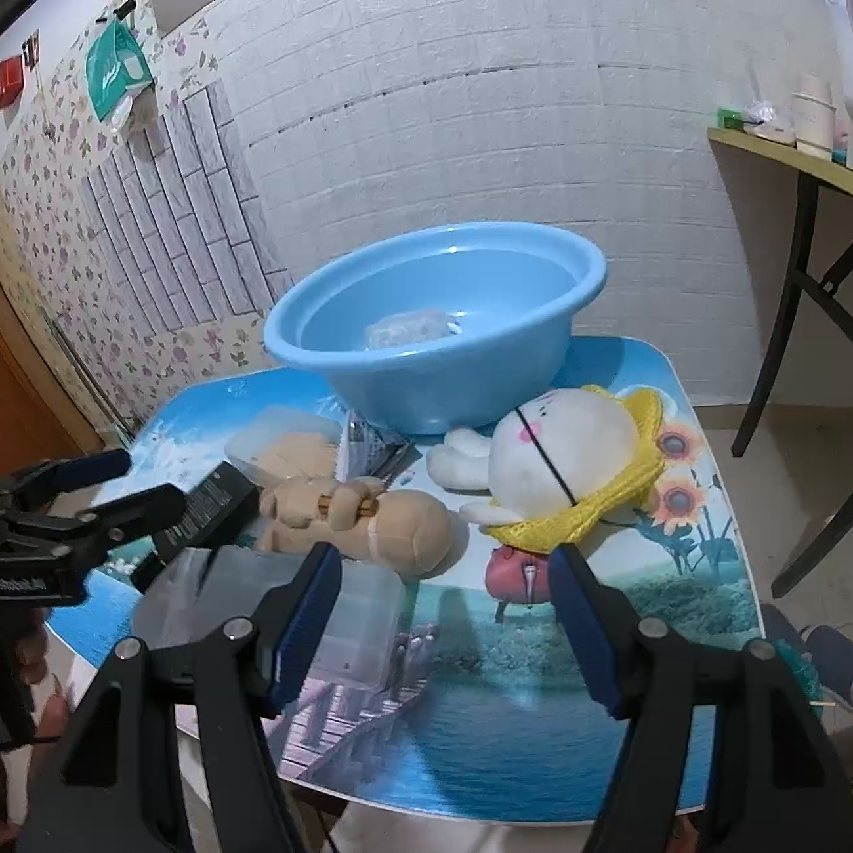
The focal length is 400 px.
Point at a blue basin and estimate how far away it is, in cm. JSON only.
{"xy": [513, 283], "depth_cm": 35.0}
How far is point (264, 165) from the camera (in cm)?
61.6
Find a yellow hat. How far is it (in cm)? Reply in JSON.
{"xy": [535, 534], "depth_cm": 18.0}
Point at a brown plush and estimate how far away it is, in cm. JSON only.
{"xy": [403, 531], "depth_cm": 18.1}
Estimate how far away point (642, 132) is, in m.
0.47
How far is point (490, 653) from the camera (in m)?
0.17
